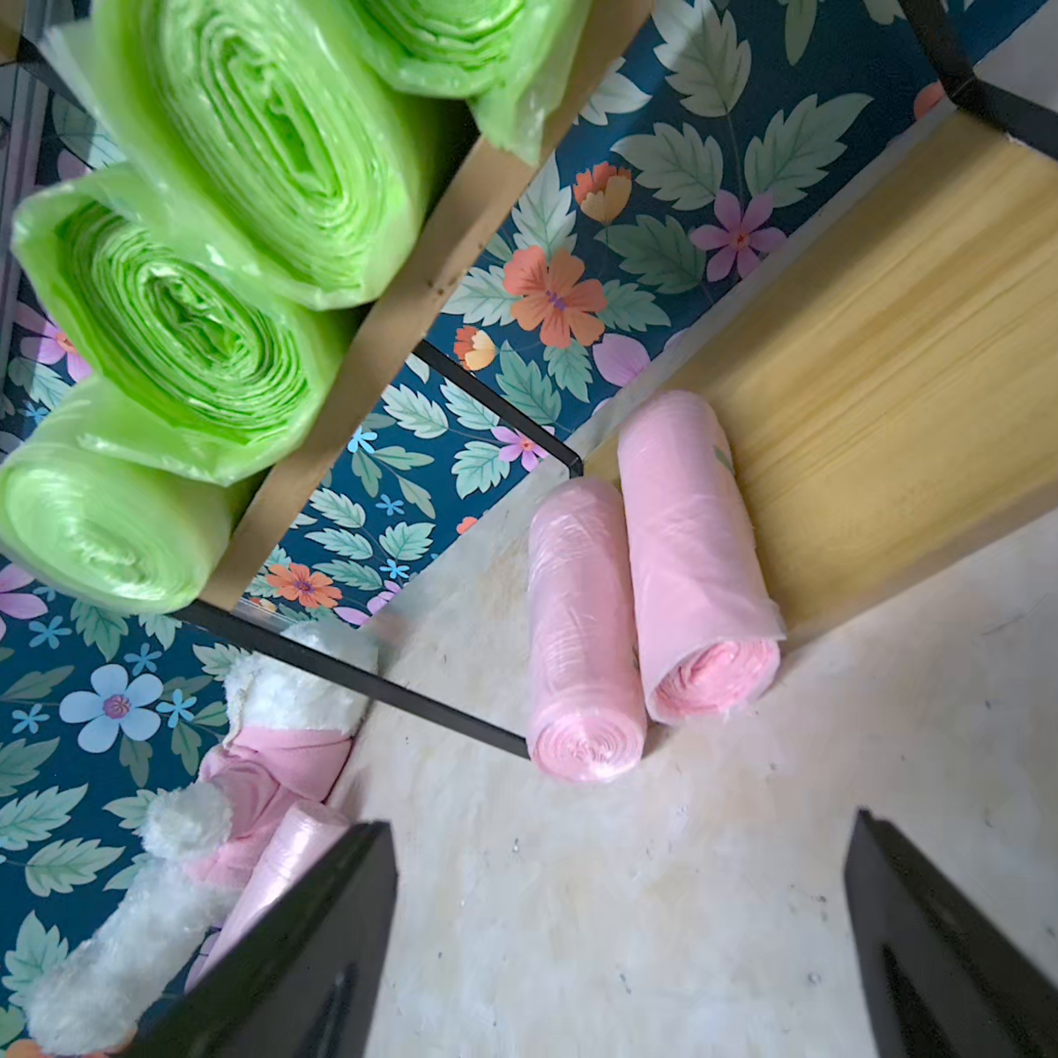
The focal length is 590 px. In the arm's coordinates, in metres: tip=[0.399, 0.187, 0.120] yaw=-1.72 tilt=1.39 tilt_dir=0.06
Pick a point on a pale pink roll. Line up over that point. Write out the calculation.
Pale pink roll: pixel (708, 619)
Going straight down, the gripper lands at: (945, 979)
Offset right in the image ≈ -0.013 m
Offset up in the image ≈ 0.082 m
Image right, in the arm's axes = (cos(yaw), sin(yaw)) = (cos(-1.72), sin(-1.72)) = (-0.149, -0.989)
Image up, in the arm's axes = (-sin(yaw), cos(yaw)) = (0.989, -0.149)
Move = offset right · image right + offset up · image up = -0.013 · (-0.149, -0.989) + 0.082 · (0.989, -0.149) = (0.083, 0.001) m
New position = tip + move = (0.399, 0.187) + (0.083, 0.001) = (0.482, 0.188) m
Distance to move = √(0.083² + 0.001²) = 0.083 m
Already lined up (within 0.02 m)? 0.083 ≥ 0.02, so no
